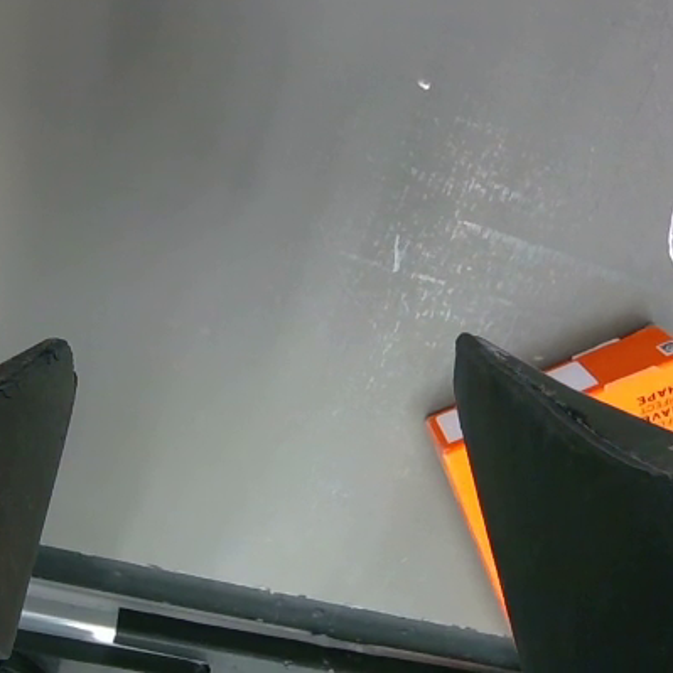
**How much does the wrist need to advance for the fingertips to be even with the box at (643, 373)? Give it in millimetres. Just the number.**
45

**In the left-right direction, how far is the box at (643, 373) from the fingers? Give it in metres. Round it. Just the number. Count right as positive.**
0.14

